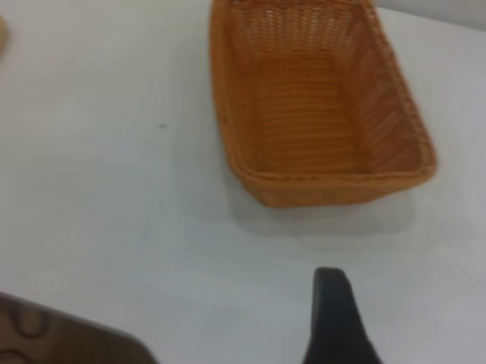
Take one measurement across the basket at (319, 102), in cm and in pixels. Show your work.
Actual span: about 20.0 cm
Edge pixels: (215, 105), (412, 97)
Apparent span = sqrt((412 - 215)^2 + (105 - 97)^2) = 197 px
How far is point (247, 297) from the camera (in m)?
0.444
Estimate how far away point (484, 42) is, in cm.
65.0
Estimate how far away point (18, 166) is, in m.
0.517
